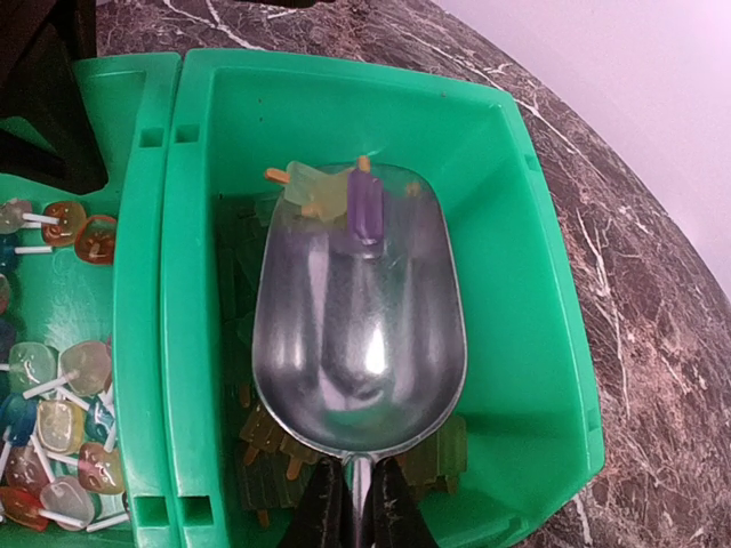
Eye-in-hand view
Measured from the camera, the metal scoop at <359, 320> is 0.112 meters away.
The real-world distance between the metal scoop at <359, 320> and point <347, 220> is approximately 0.034 meters.
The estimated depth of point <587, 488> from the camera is 0.173 meters.
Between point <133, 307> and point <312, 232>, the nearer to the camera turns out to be point <133, 307>.
